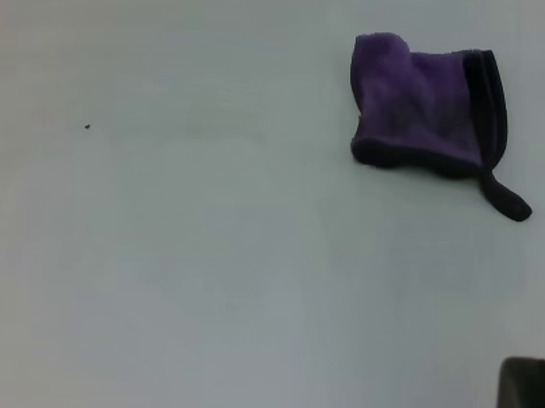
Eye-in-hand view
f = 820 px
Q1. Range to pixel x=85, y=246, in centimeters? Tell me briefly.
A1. In camera coordinates, pixel x=85, y=246 has a depth of 54.5cm.

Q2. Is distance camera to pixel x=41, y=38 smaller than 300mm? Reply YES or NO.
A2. NO

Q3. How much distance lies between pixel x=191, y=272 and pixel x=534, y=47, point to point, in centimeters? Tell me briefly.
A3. The distance separating pixel x=191, y=272 and pixel x=534, y=47 is roughly 31.1cm.

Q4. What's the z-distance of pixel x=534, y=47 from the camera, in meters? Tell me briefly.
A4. The camera sees pixel x=534, y=47 at a depth of 0.619m.

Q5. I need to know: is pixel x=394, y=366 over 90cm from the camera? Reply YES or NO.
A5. NO

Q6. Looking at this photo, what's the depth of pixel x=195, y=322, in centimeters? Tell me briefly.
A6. From the viewpoint of this photo, pixel x=195, y=322 is 51.2cm away.

